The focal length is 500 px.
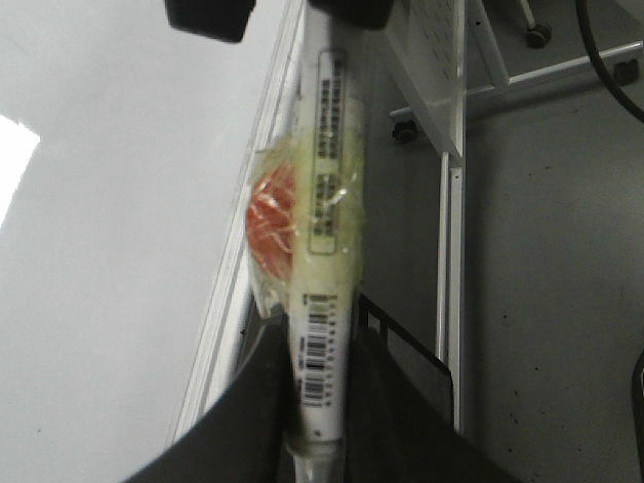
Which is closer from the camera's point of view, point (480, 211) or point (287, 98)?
point (287, 98)

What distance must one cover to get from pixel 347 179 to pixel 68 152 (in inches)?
7.33

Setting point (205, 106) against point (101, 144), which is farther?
point (205, 106)

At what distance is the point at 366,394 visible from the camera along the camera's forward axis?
8.8 cm

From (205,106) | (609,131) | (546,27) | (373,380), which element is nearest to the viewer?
(373,380)

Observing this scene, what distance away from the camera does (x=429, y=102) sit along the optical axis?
27.21 inches

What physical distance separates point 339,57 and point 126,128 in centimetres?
17.9

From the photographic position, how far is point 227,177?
0.257 metres

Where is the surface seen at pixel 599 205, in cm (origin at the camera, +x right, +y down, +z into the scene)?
(59.6, -7.8, 109.4)

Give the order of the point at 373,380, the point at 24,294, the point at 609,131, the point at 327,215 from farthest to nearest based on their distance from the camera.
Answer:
the point at 609,131, the point at 24,294, the point at 327,215, the point at 373,380

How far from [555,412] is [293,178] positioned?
100.0 centimetres

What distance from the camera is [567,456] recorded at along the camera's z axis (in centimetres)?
91.2

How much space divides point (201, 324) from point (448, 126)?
2.076 ft

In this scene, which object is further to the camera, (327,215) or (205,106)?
(205,106)

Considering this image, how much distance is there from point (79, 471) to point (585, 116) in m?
1.306

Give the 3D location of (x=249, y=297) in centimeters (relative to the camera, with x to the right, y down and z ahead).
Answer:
(-3.3, 2.6, 23.1)

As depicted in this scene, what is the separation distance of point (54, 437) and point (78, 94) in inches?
6.41

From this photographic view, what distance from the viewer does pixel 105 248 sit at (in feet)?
0.750

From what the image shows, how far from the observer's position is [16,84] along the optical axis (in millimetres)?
252

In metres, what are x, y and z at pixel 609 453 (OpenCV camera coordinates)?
(0.489, 0.360, 0.883)

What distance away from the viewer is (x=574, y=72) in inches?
48.65

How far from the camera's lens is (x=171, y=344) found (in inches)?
8.61

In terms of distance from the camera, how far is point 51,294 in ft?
0.708
